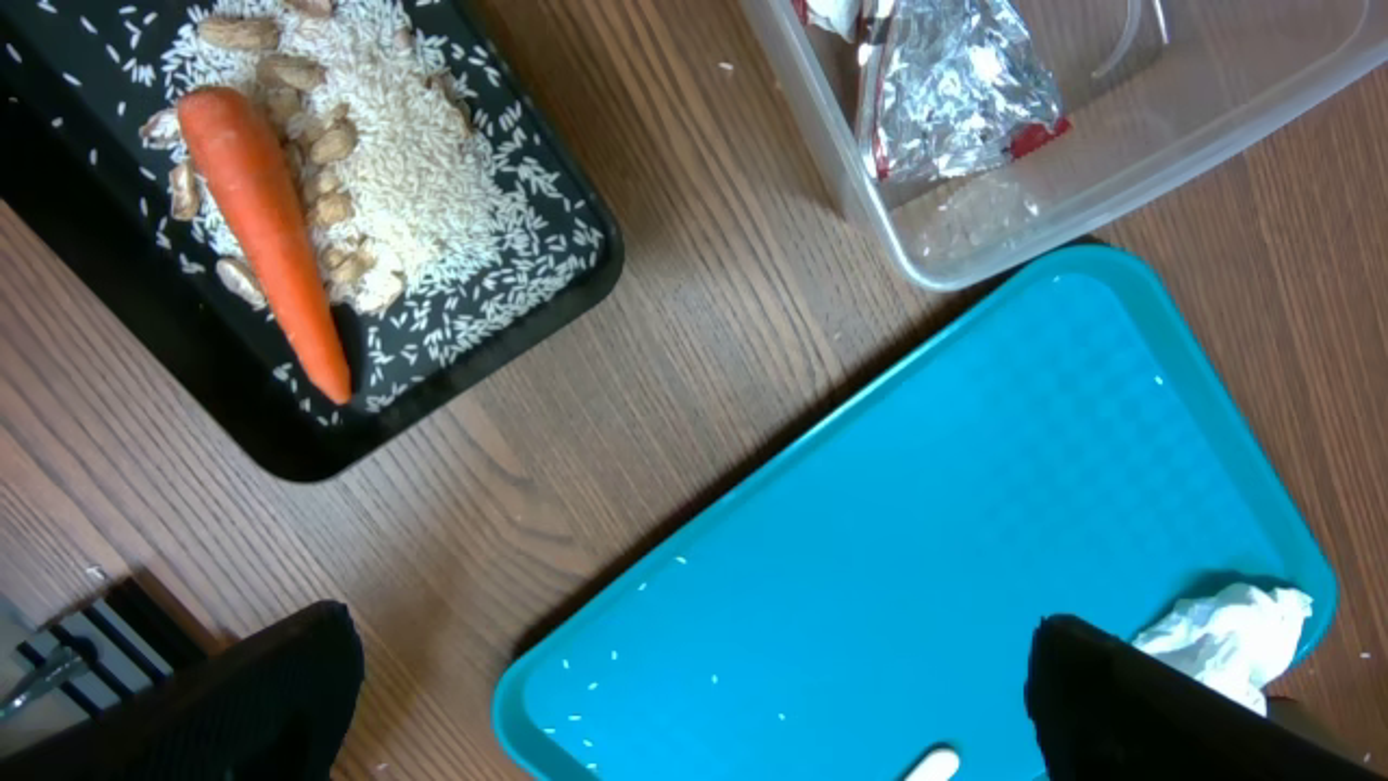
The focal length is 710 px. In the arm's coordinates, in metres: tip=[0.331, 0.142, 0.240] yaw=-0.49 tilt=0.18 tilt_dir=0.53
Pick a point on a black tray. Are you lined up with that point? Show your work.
Black tray: at (224, 350)
Going straight down, the gripper lands at: (646, 305)
Error right in the picture ≈ -0.189 m
Error up in the picture ≈ -0.016 m
Picture right, in the arm's axes = (cos(yaw), sin(yaw)) = (cos(-0.49), sin(-0.49)) = (0.882, -0.471)
Picture up, in the arm's axes = (-sin(yaw), cos(yaw)) = (0.471, 0.882)
Move = error right × picture right + error up × picture up = -0.189 × (0.882, -0.471) + (-0.016) × (0.471, 0.882) = (-0.174, 0.075) m
Goal = tip + move = (0.331, 0.142) + (-0.174, 0.075) = (0.157, 0.217) m
Length of the move = √((-0.174)² + 0.075²) = 0.189 m
Lined up (within 0.02 m)? 0.189 ≥ 0.02, so no
